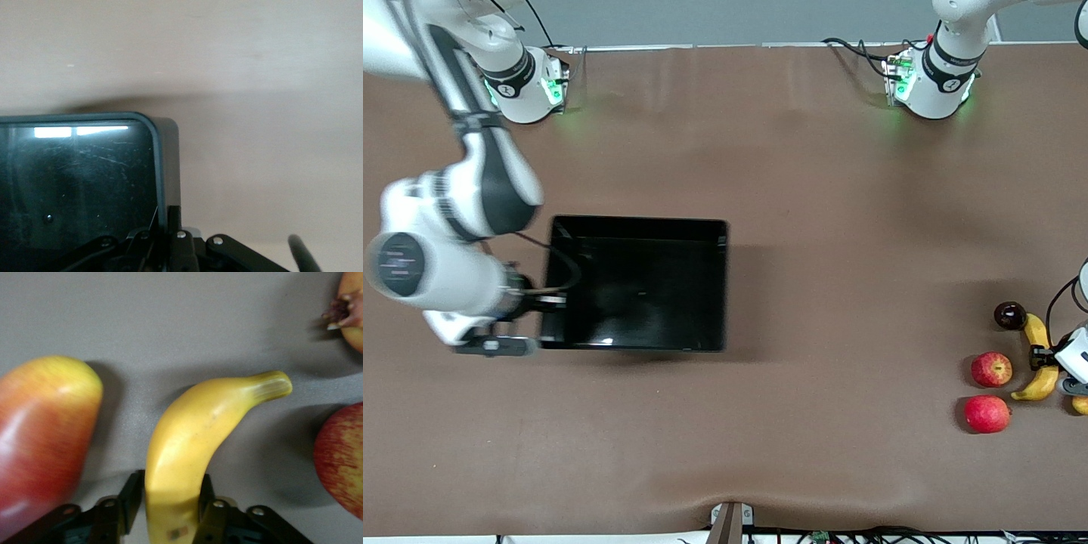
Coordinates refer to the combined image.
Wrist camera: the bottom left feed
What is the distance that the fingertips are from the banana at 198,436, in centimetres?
The banana at 198,436 lies roughly 7.1 cm from the fingertips.

